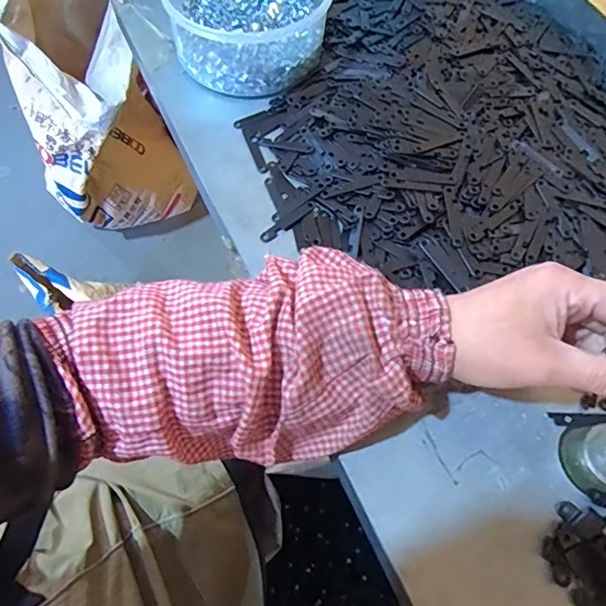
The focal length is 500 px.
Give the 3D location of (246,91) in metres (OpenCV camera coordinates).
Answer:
(-0.053, -0.195, 0.455)

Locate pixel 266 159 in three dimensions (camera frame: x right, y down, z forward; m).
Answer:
(-0.031, -0.123, 0.426)

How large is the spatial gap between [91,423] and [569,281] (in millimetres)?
271

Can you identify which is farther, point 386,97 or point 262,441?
point 386,97

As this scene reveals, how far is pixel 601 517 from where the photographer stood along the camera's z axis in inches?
12.63

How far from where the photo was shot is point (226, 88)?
1.493ft

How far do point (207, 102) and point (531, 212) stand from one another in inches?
11.67

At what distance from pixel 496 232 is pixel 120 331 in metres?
0.282

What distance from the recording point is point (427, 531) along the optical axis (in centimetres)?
31.3

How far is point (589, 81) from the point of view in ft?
1.545

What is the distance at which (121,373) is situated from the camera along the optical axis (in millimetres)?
280

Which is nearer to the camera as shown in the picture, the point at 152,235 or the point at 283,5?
the point at 283,5

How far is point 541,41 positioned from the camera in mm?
488

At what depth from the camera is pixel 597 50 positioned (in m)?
0.492

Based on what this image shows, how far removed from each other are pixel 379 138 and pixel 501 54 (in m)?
0.163

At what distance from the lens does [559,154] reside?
432mm

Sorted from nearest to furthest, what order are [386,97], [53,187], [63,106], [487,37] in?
[386,97]
[487,37]
[63,106]
[53,187]

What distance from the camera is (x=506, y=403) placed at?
1.159ft

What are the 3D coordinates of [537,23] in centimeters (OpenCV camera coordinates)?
(22.9, -27.5, 50.3)

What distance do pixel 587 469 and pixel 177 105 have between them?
430mm

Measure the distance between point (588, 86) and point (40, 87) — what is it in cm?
90.8

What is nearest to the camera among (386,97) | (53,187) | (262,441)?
(262,441)

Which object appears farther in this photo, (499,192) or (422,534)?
(499,192)
